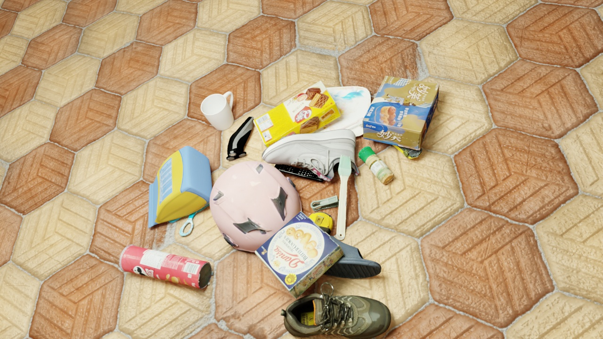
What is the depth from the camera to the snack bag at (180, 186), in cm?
120.3
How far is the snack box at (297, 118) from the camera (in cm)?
123.9
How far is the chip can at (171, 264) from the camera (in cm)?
109.6
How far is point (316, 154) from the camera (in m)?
1.095
